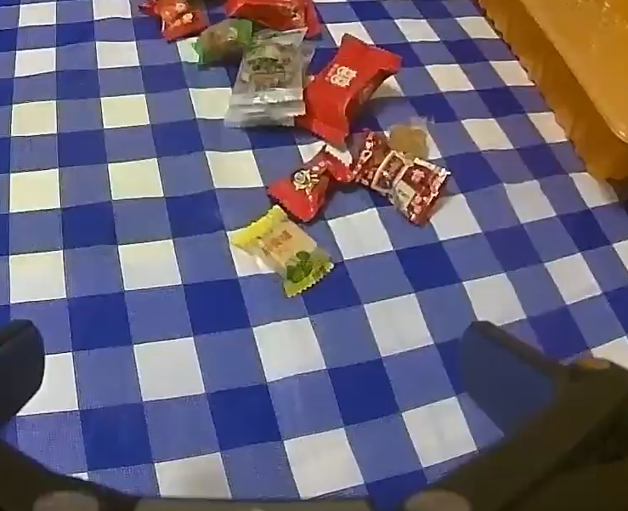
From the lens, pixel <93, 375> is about 259 millimeters away.
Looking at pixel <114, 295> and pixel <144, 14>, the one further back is pixel <144, 14>.
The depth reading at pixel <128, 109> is 356 millimeters.
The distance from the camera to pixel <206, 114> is 362 millimeters.
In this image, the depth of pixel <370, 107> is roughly 386 millimeters.
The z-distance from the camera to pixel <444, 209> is 346 millimeters.
